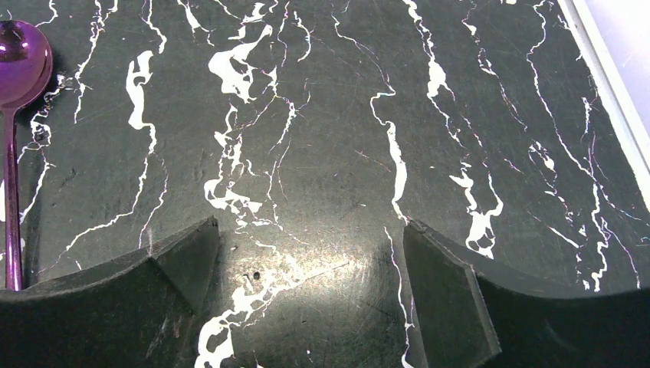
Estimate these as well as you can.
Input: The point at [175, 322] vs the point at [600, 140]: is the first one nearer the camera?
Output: yes
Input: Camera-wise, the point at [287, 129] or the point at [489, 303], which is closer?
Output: the point at [489, 303]
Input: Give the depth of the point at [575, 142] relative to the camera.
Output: 20.3 centimeters
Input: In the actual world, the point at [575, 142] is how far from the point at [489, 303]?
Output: 18.2 centimeters
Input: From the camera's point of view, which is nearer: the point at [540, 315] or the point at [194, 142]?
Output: the point at [540, 315]
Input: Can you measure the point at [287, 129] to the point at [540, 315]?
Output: 15.2 centimeters
